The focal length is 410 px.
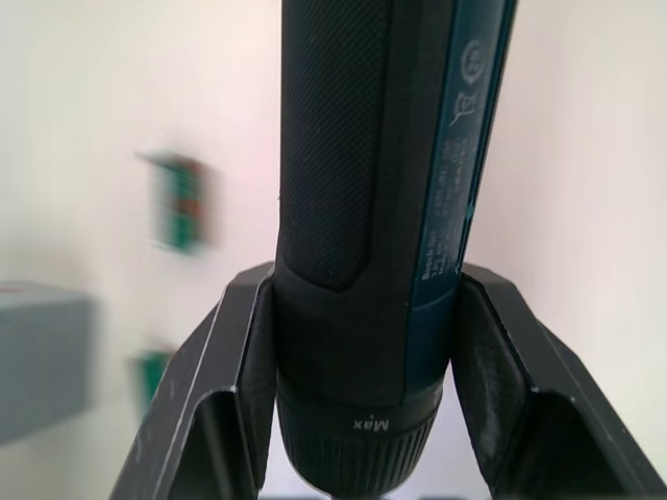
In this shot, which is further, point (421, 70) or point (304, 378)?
point (304, 378)

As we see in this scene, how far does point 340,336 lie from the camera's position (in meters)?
0.072

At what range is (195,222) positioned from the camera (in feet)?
0.710

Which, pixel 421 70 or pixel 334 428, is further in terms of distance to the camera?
pixel 334 428

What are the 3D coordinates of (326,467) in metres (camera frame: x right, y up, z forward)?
(-0.001, -0.048, 0.088)

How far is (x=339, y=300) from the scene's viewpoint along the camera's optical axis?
69mm

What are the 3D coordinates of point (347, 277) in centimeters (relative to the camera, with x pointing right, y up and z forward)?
(0.2, -0.5, 6.7)

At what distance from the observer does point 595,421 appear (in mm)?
56

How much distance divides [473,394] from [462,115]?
5.0 centimetres

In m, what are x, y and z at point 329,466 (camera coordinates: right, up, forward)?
(-0.001, -0.047, 0.087)

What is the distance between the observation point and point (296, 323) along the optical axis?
7.7 centimetres

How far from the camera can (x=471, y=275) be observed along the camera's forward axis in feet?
0.258

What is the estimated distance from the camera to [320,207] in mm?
67

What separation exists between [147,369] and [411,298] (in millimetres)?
211

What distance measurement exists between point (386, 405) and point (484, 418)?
1.8cm

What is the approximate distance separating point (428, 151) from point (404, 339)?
0.106ft

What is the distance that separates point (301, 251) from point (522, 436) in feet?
0.150

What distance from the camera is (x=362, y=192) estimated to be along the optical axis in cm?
6.3

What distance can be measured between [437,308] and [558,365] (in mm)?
20

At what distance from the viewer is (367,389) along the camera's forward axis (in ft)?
0.247
